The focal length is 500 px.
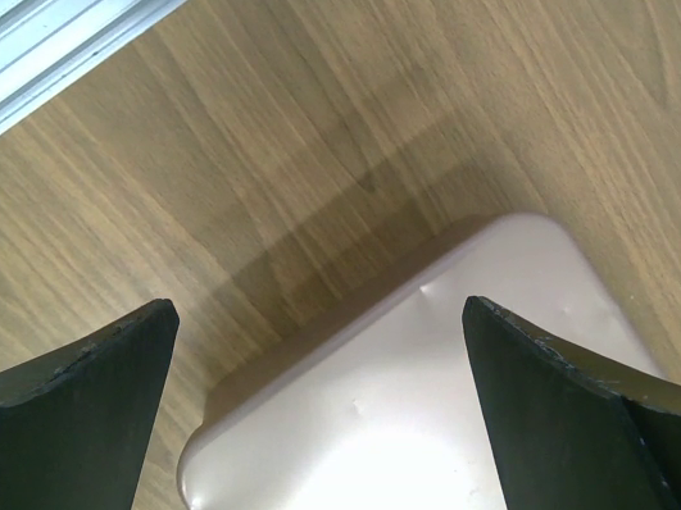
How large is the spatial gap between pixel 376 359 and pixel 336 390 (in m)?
0.02

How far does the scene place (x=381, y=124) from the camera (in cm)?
23.5

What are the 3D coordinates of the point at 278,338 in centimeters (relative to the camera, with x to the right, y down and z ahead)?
(-3.1, 4.2, 25.0)

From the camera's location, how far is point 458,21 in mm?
232

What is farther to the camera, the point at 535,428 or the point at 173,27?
the point at 173,27

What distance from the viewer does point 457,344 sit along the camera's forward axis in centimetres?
20.3

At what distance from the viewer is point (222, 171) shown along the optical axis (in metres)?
0.23

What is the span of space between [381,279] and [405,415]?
6.3 centimetres

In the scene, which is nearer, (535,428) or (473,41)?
(535,428)

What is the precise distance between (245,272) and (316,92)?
3.54 inches

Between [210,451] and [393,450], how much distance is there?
71 millimetres

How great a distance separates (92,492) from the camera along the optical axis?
3.87 inches

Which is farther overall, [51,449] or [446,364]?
[446,364]

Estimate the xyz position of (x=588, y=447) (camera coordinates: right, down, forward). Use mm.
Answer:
(40, 32, 83)

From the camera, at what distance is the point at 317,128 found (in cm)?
23.1

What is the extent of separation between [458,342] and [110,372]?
137mm

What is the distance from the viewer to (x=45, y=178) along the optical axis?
0.21 m

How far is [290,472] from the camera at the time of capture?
19.3 centimetres

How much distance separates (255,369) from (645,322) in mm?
218

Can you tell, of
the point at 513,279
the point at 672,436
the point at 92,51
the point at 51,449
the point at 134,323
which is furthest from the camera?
the point at 92,51

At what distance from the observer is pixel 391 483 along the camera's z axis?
20.2 cm

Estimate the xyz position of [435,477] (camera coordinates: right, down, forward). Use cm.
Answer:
(3.9, 9.1, 20.6)

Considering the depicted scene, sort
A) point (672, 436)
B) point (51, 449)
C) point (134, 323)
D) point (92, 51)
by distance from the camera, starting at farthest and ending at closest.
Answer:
point (92, 51)
point (134, 323)
point (51, 449)
point (672, 436)
